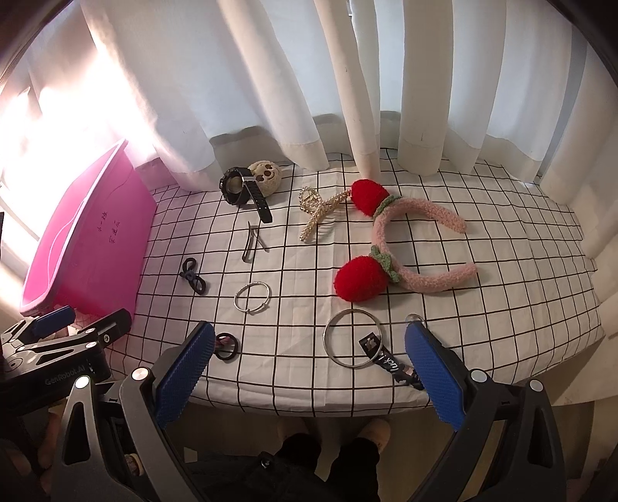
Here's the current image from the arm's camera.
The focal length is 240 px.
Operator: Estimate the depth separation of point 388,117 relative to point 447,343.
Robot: roughly 12.0 cm
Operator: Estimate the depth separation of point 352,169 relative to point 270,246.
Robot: roughly 5.5 cm
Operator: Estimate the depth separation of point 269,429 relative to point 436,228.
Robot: roughly 51.5 cm
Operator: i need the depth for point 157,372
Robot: roughly 7.0 cm
